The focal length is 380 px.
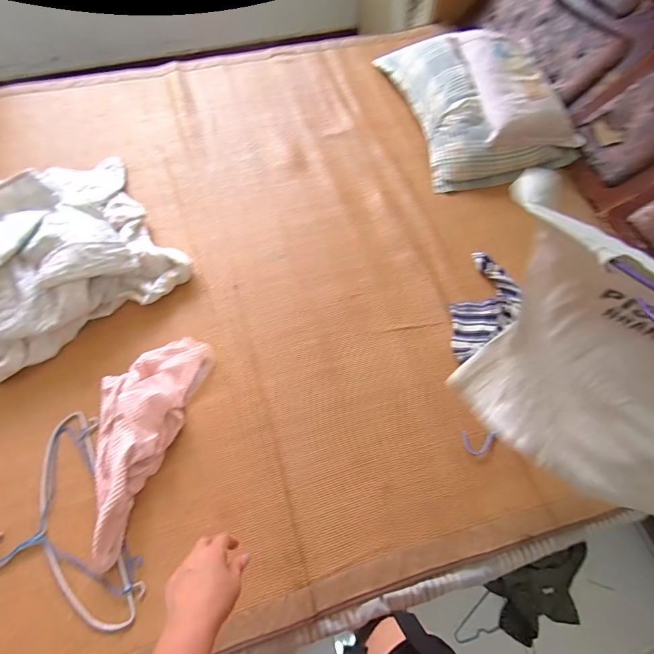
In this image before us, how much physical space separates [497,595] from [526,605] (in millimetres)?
74

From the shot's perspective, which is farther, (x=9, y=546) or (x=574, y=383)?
(x=9, y=546)

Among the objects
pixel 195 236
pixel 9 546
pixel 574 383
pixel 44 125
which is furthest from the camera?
pixel 44 125

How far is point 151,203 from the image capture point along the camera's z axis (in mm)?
1140

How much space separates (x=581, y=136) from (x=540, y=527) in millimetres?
1163

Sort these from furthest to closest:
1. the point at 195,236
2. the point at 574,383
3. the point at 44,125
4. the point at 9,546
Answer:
1. the point at 44,125
2. the point at 195,236
3. the point at 9,546
4. the point at 574,383

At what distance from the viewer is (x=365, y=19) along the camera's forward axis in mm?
1995

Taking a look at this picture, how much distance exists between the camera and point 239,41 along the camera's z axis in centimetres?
216.7

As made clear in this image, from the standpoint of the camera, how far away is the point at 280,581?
2.332 ft

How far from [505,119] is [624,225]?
46.2 cm

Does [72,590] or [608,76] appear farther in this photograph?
[608,76]

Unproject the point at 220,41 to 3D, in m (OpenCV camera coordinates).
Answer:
(-0.591, -1.586, 2.117)

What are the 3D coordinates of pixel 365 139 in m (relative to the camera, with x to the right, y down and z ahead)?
(0.130, -0.631, 1.282)

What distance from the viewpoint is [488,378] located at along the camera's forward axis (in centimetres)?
77.0

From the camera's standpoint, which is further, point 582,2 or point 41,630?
point 582,2

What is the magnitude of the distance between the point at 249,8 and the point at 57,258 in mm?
2110

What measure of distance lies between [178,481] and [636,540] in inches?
53.22

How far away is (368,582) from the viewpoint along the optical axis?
0.73 meters

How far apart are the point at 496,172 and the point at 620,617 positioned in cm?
134.3

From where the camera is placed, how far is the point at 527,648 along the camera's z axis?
1036mm

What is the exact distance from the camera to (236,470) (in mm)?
798

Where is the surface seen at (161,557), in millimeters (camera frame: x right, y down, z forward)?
(-317, 441, 729)

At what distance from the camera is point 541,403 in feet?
2.32
